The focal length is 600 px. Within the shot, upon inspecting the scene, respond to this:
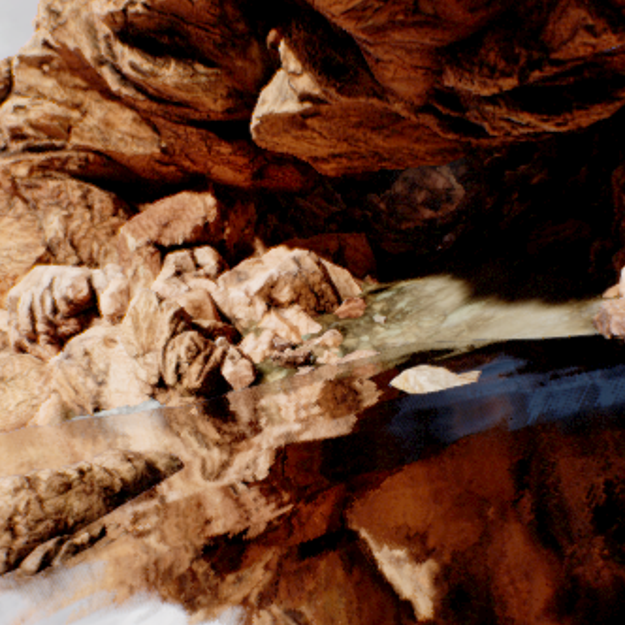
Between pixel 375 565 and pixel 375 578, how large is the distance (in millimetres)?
574

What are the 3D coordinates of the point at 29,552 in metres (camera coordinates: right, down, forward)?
(-9.68, 8.21, 19.36)

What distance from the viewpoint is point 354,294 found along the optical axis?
176ft

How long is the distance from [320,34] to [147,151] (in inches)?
885

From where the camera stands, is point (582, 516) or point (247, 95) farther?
point (247, 95)

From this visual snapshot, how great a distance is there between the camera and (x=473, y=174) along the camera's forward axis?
71.7 meters

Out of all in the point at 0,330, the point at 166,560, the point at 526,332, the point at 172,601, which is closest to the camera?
the point at 172,601

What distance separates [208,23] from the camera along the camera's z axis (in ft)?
130

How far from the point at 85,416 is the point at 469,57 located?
38.3m

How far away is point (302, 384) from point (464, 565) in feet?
82.6

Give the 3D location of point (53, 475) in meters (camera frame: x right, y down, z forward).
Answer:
(-9.58, 6.06, 21.33)

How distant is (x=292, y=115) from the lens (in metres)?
42.2

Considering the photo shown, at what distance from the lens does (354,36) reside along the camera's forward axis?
103ft

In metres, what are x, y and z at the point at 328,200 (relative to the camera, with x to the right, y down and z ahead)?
(1.65, -12.24, 70.22)

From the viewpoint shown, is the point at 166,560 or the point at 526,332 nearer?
the point at 166,560

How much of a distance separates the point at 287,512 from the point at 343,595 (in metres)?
5.47

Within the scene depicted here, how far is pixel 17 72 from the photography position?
54109mm

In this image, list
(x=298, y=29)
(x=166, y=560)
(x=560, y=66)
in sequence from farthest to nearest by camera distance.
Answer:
(x=298, y=29), (x=560, y=66), (x=166, y=560)

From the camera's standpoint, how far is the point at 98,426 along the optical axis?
1681 inches

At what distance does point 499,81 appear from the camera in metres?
29.8

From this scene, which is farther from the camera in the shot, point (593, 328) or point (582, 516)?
point (593, 328)

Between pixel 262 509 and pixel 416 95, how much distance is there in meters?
25.5

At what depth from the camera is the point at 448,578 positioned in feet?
40.2
